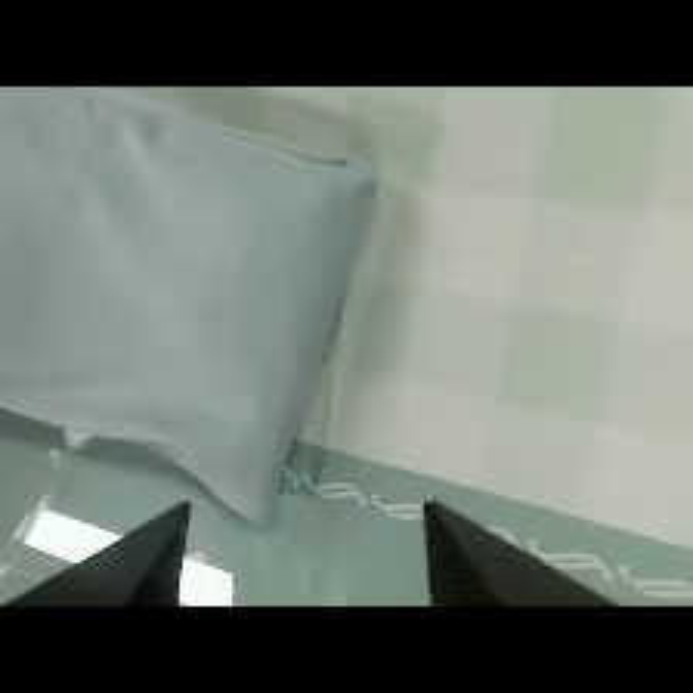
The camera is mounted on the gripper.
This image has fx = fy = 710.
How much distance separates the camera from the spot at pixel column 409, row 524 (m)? Approx. 0.316 m
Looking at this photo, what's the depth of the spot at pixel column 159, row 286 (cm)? Approx. 35.4 cm
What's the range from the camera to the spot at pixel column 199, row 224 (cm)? Approx. 33.6 cm
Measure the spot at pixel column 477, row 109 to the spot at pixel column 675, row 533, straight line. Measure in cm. Approx. 17.7 cm
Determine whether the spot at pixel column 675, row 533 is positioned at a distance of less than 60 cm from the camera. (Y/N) Y
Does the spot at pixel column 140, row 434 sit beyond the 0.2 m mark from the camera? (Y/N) Y
